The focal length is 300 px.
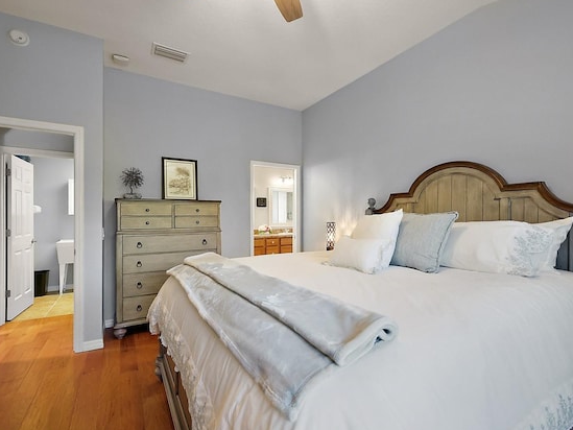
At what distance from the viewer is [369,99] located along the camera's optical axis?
337 cm

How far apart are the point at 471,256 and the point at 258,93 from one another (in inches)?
129

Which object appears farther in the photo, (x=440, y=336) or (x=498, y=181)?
(x=498, y=181)

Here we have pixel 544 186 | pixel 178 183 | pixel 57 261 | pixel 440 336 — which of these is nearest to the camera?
pixel 440 336

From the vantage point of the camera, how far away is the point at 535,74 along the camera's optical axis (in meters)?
1.96

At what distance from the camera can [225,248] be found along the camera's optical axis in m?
4.09

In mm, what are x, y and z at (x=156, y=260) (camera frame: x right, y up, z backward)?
(-1349, -473, -3227)

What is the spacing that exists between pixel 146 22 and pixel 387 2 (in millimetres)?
1980

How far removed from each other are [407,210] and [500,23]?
5.28ft

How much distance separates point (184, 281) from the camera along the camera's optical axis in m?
1.82

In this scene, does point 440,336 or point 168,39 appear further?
point 168,39

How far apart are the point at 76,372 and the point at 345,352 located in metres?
2.62

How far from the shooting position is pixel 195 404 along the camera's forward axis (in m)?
1.09

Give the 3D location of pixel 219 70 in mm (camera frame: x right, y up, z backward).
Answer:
(-736, 1620, -3407)

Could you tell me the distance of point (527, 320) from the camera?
1.14m

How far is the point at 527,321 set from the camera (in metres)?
1.14

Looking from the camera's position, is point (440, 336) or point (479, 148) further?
point (479, 148)

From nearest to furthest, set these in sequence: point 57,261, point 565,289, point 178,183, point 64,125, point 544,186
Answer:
point 565,289 → point 544,186 → point 64,125 → point 178,183 → point 57,261

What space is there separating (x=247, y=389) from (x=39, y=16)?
3373mm

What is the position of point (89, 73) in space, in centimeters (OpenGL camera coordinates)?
(-180, 130, -287)

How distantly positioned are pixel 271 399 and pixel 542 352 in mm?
1113

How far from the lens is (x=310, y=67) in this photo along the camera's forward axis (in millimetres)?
3274

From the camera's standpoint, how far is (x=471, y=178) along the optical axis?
7.55 ft
